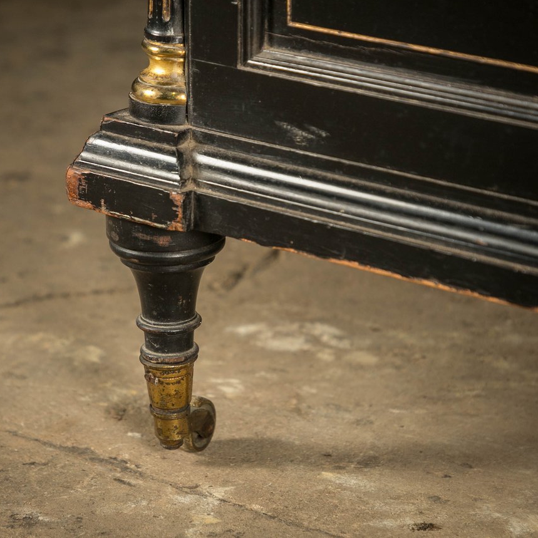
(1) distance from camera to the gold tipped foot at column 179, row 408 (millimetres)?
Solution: About 1216 mm
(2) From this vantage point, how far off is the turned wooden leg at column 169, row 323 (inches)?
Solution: About 46.8 in
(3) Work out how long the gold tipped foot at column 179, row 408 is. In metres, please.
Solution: About 0.082 m
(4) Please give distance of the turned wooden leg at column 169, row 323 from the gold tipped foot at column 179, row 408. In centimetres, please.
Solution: About 7.0 cm
